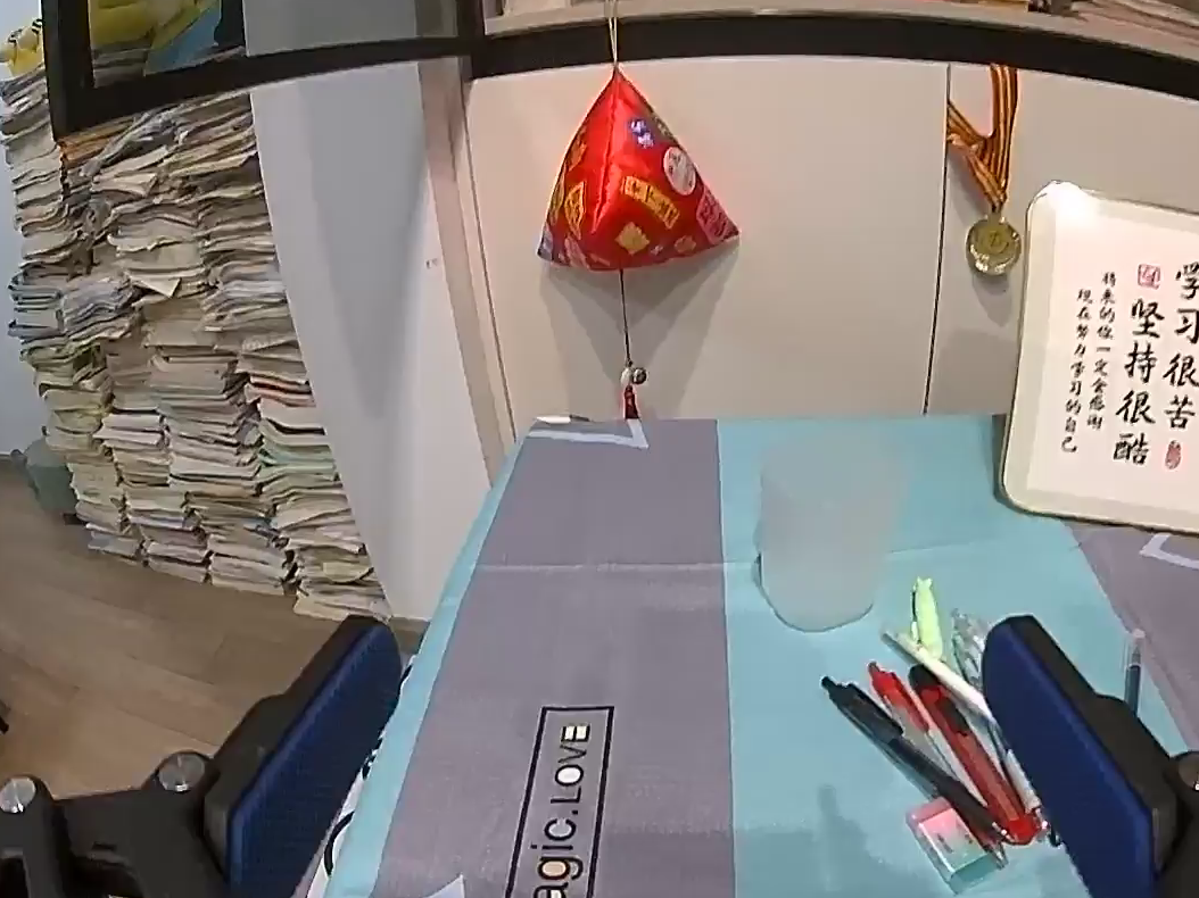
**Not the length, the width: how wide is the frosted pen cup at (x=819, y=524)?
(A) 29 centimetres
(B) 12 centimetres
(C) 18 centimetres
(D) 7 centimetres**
D

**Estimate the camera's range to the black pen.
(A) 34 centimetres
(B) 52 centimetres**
A

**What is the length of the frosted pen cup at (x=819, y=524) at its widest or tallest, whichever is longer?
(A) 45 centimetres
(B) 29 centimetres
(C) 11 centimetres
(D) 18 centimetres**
C

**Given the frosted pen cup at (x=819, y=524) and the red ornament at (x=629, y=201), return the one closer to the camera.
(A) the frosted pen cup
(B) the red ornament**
A

